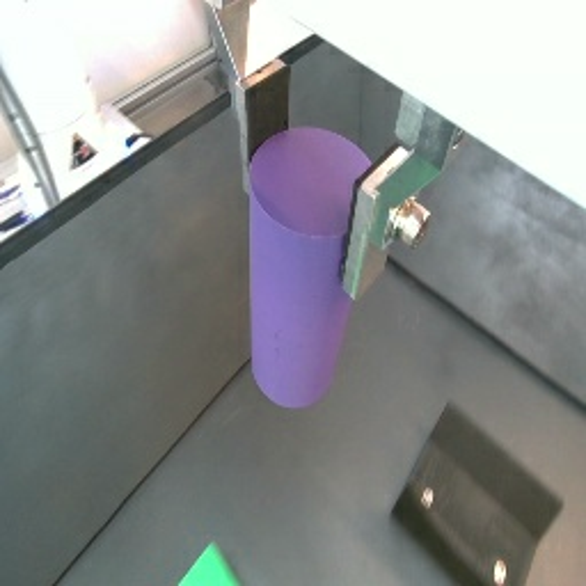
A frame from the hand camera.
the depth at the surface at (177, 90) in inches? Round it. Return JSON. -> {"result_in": 35}
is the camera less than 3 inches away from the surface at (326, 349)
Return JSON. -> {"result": false}
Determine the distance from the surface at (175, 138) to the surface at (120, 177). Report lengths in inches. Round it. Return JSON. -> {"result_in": 3}
